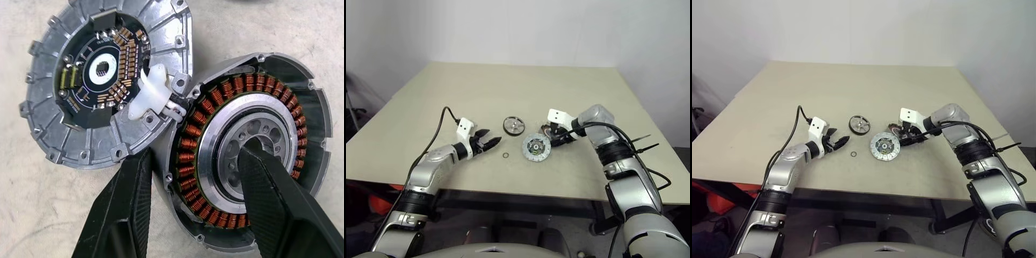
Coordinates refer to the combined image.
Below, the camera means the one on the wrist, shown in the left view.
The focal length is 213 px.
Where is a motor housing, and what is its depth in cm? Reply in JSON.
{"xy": [216, 141], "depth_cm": 9.3}
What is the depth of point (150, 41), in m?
0.098
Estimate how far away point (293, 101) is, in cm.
10.4
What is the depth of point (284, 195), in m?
0.062
